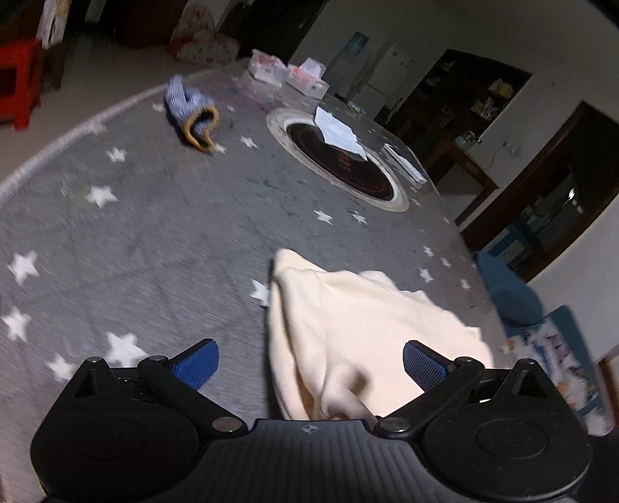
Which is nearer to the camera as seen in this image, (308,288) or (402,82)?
(308,288)

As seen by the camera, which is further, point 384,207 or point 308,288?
point 384,207

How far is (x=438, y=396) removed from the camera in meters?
0.07

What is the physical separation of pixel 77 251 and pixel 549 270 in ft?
7.46

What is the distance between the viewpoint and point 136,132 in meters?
0.25

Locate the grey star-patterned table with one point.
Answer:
[155,232]

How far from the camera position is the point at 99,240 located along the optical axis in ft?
0.53

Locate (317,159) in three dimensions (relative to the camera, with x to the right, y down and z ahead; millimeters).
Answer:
(9, -182, 442)

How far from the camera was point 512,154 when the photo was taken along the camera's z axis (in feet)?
6.68

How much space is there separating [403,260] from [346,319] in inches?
7.58

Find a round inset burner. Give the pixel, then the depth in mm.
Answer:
(341, 170), 466 mm

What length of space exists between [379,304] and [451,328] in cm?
10.6

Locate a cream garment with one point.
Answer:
(360, 333)

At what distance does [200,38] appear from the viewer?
2411 millimetres

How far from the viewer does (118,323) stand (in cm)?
14.0

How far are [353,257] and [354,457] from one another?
0.26 meters

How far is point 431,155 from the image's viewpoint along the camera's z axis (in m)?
2.00

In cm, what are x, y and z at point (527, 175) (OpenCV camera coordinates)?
(185.3, -83.0, 186.1)

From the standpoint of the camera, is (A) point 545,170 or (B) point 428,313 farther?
(A) point 545,170

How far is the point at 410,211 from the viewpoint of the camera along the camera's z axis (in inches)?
20.12
